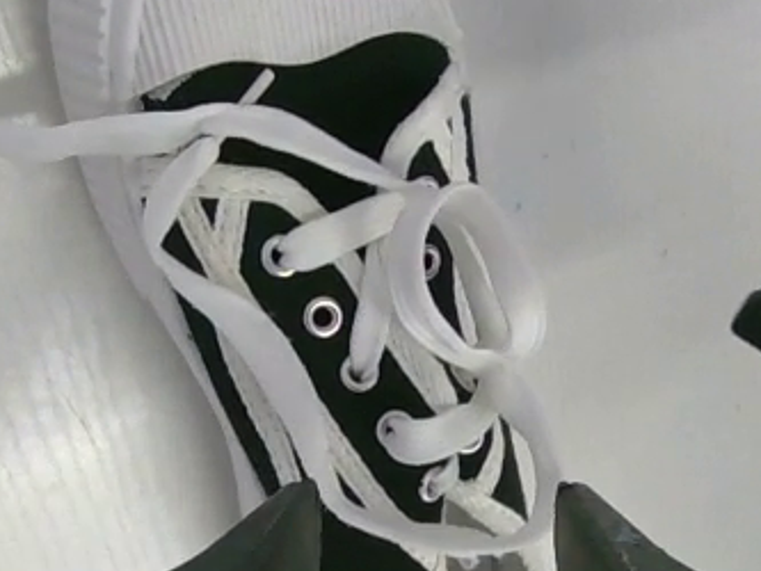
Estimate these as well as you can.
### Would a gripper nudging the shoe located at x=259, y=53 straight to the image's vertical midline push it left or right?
right

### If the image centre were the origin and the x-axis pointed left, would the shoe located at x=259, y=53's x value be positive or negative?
positive

